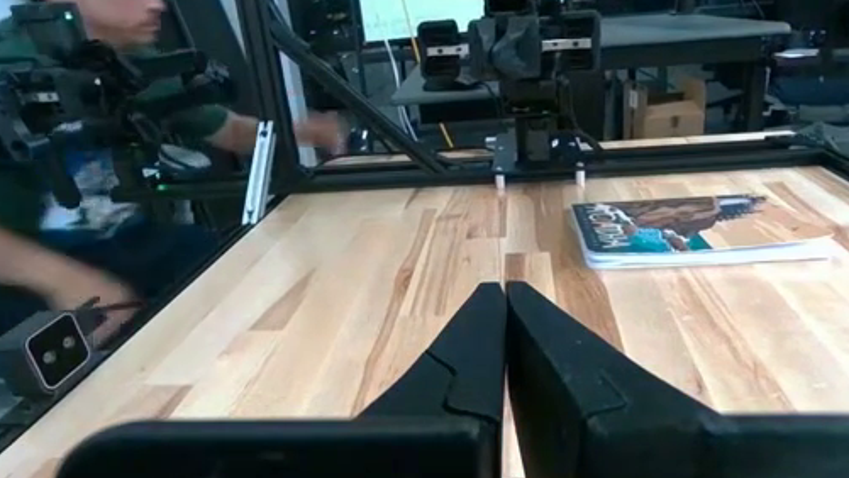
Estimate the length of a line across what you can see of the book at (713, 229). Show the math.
True size ~ 24.4 cm
Edge pixels: (579, 237), (824, 224)
Apparent size = sqrt((824 - 579)**2 + (237 - 224)**2) = 245 px
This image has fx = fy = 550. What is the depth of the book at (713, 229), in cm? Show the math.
Distance = focal length * true size / apparent size = 550 * 24.4 / 245 = 54.8 cm
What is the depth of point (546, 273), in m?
0.502
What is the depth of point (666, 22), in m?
1.272
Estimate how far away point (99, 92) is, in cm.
66.8
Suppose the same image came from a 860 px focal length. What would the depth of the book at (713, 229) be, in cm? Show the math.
Distance = focal length * true size / apparent size = 860 * 24.4 / 245 = 85.6 cm
